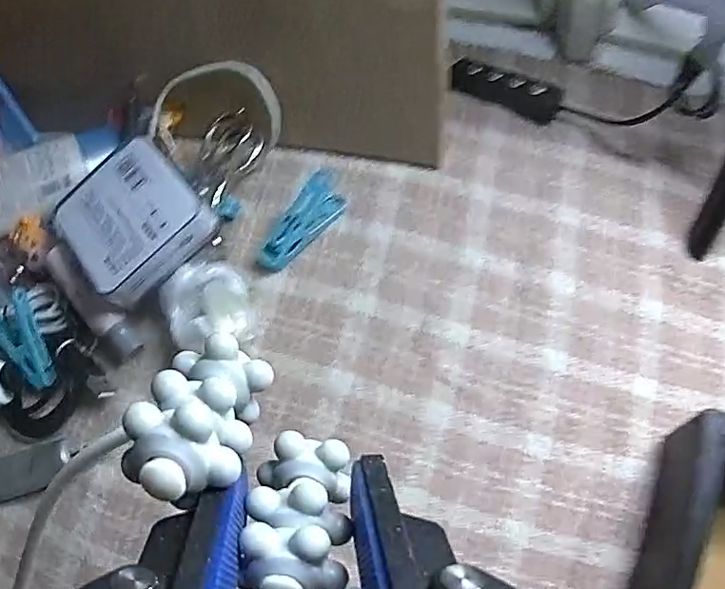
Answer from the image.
which nearer the black bin at (x=715, y=493) vs the tabletop at (x=535, y=331) - the black bin
pixel (x=276, y=144) depth value - 36 centimetres
deeper of pixel (x=720, y=92) and pixel (x=328, y=41) - pixel (x=720, y=92)
pixel (x=155, y=354) camera depth - 31 centimetres
distance camera to pixel (x=618, y=398) - 27 centimetres
